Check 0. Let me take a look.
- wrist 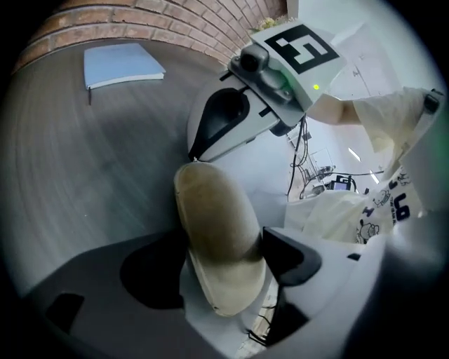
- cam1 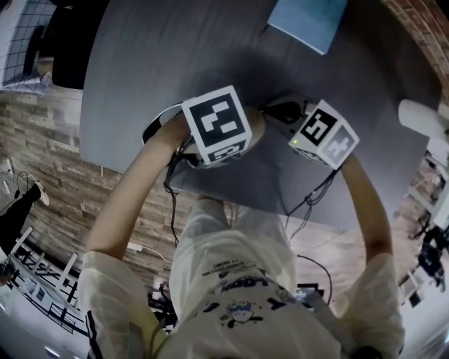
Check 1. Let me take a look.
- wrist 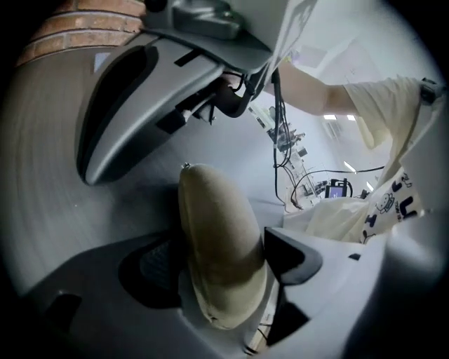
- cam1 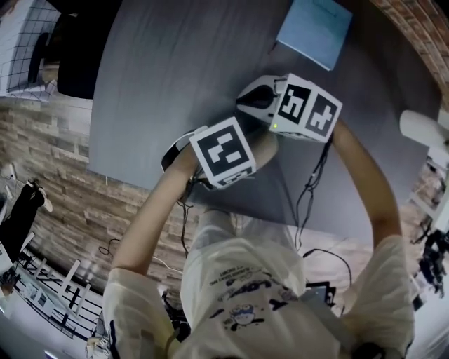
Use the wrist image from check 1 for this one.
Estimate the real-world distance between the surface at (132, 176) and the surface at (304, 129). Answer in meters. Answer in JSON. {"estimate_m": 3.985}
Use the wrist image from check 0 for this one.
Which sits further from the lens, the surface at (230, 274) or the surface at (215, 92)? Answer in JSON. {"estimate": "surface at (215, 92)"}
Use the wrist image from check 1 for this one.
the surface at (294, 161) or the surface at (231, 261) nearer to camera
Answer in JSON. {"estimate": "surface at (231, 261)"}
